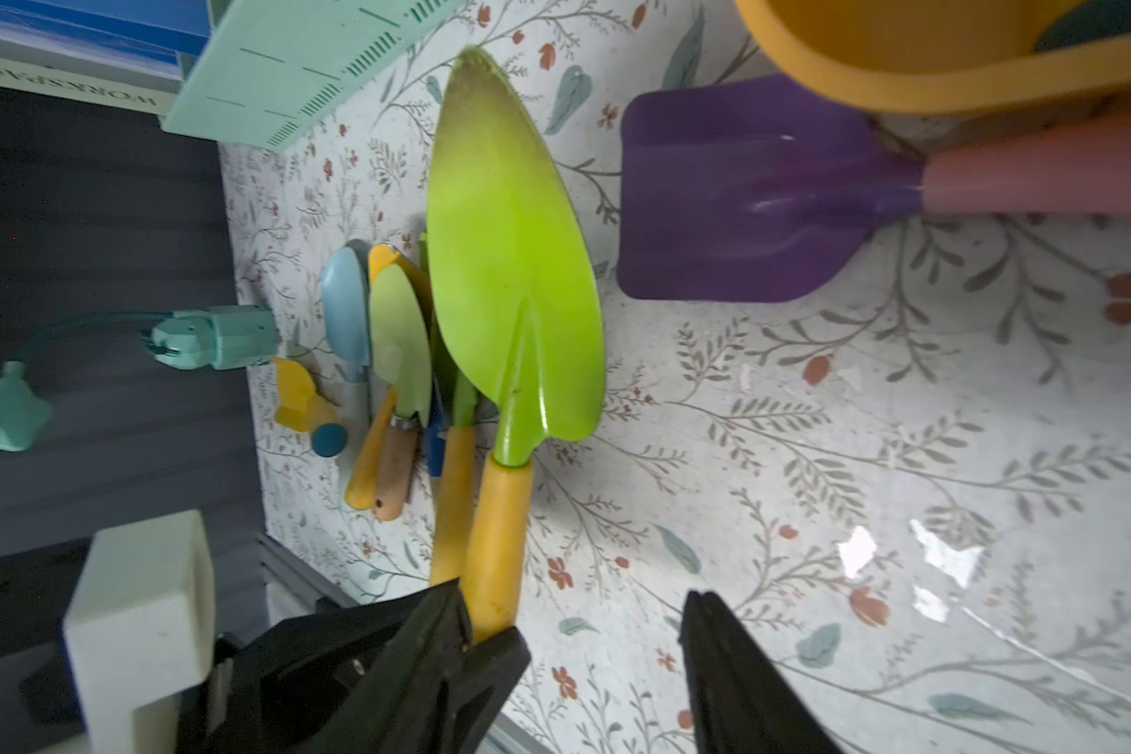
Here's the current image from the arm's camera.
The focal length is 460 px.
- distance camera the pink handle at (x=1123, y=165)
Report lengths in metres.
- I'd say 0.103 m.
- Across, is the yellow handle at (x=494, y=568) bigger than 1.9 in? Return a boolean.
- false
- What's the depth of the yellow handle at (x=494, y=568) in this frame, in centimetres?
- Estimated at 17.3 cm.
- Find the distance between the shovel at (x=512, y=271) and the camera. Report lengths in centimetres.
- The shovel at (x=512, y=271) sits about 14.5 cm away.
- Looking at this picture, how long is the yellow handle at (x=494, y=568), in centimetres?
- Probably 6.1 cm.
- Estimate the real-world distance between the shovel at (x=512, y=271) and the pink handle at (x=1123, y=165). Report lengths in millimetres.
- My estimate is 149 mm.
